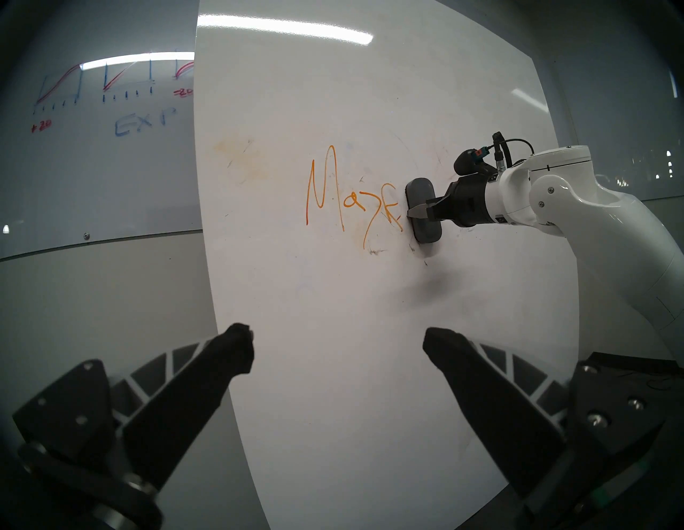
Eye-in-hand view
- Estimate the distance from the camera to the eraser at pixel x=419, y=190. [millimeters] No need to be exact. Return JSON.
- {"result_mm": 487}
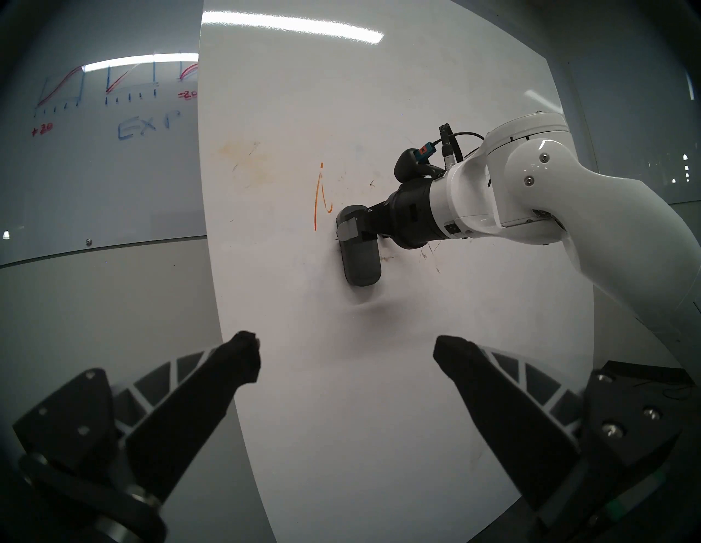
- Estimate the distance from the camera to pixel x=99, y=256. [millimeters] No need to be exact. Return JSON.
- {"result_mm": 485}
